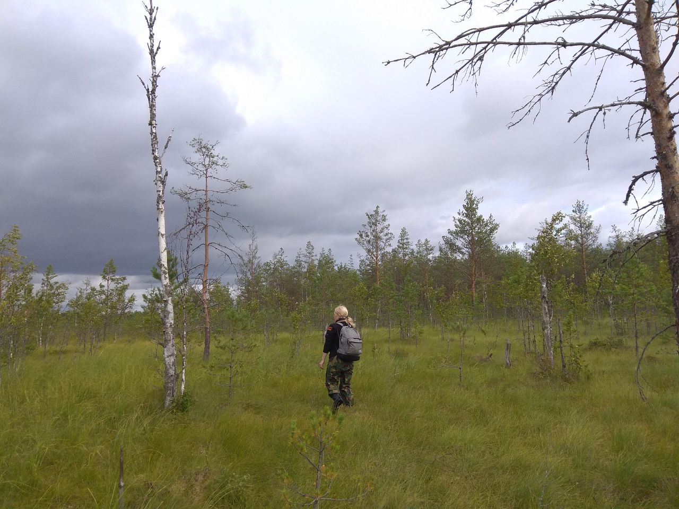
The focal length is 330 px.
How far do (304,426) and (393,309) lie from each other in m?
15.8

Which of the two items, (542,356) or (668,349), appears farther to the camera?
(668,349)

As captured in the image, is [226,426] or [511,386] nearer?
[226,426]

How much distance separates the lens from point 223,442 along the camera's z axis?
406cm

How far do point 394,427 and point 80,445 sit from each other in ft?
13.1

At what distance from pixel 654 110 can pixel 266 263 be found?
1161 inches

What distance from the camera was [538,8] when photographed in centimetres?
303

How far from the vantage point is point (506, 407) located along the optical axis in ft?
20.4

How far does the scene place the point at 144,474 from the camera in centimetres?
329

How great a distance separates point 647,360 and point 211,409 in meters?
14.4

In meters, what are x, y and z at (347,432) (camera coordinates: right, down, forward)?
(0.11, 2.48, 4.57)

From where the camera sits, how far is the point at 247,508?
303 cm

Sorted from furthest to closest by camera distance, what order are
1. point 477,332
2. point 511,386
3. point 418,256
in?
1. point 418,256
2. point 477,332
3. point 511,386

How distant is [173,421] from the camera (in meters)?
4.44

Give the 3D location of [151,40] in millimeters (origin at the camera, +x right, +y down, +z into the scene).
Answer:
(-3055, -3495, 5344)

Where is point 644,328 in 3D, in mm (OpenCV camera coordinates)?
(23487, 5744, 25281)

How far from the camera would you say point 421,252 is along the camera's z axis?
4034 cm

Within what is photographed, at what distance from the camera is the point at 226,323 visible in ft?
60.2

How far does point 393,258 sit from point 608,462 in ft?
96.0

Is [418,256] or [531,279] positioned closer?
[531,279]

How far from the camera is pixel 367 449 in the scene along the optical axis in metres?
4.18

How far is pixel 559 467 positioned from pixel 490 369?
6432mm

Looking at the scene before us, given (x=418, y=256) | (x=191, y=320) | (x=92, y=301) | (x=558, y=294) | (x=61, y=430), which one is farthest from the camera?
(x=418, y=256)
